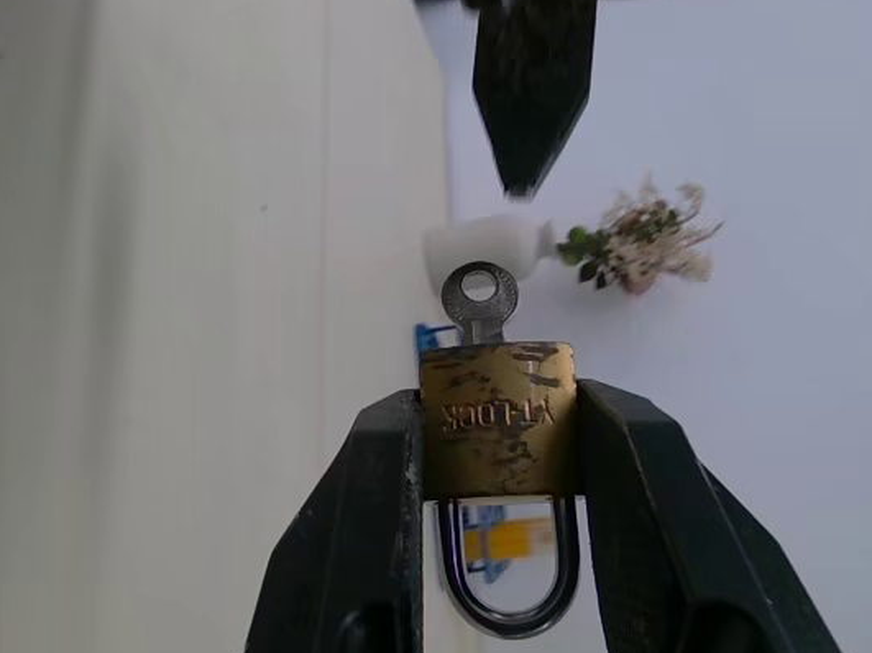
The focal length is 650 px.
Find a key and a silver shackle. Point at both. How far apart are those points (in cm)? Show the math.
Key: pixel (480, 302), depth: about 10.8 cm
Silver shackle: pixel (514, 624), depth: about 10.0 cm
Offset across the image: about 5.1 cm
Depth offset = 10.8 - 10.0 = 0.8 cm
Straight-line distance = sqrt(offset across the image^2 + depth offset^2) = sqrt(5.1^2 + 0.8^2) = 5.2 cm
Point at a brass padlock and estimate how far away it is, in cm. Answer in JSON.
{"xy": [496, 422], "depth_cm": 9.4}
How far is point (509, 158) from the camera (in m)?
0.132
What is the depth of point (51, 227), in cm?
19.4
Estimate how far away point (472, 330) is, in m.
0.107
